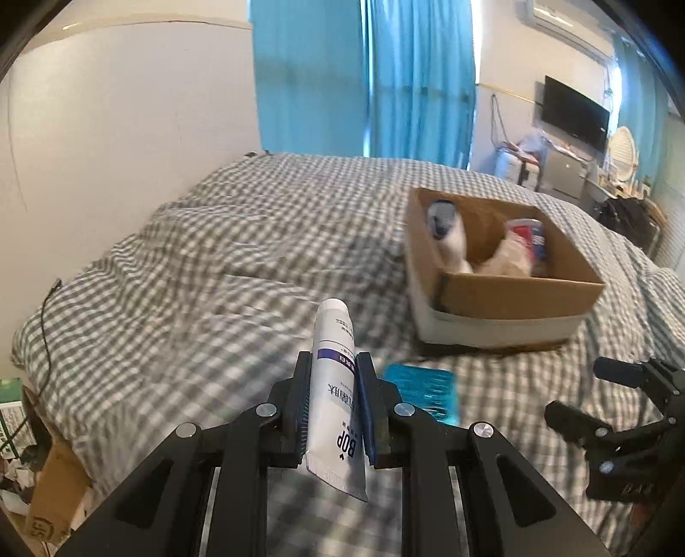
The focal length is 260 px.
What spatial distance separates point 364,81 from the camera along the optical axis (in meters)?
1.629

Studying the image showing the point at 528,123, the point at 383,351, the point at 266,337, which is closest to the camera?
the point at 266,337

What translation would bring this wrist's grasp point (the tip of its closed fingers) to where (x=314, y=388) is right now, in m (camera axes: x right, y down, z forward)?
(-0.007, 0.001, -0.036)

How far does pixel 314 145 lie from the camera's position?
1207 mm

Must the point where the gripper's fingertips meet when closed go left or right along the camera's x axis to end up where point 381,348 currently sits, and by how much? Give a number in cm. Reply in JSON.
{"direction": "right", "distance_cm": 4.8}

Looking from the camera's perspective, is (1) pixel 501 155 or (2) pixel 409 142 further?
(2) pixel 409 142

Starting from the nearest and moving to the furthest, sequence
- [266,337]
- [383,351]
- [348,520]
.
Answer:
[348,520] < [266,337] < [383,351]

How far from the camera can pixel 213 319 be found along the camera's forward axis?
0.227 m

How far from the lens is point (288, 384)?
0.097m

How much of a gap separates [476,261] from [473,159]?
201.6 centimetres

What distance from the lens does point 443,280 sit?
0.609 ft

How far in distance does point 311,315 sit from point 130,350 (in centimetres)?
24.0

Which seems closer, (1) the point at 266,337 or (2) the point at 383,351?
(1) the point at 266,337

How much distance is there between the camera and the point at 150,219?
1.440 feet

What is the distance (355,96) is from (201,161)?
155.4 centimetres

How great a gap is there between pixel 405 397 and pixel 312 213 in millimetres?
337

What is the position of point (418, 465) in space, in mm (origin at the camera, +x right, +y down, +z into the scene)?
(22, 44, 54)

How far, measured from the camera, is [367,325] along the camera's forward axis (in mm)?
266

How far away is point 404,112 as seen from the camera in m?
1.784

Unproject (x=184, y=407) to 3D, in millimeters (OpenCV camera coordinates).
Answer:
(-92, 71, 134)

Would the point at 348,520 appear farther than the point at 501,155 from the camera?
No

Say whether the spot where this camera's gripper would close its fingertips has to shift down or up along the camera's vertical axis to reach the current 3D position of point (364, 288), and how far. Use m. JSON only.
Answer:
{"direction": "up", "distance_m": 0.040}

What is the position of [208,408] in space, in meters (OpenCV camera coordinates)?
(-0.074, 0.069, 0.135)

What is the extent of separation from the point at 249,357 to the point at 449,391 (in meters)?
0.169

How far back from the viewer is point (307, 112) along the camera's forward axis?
3.432ft

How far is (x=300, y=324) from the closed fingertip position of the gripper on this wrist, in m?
0.125

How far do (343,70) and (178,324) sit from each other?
5.680ft
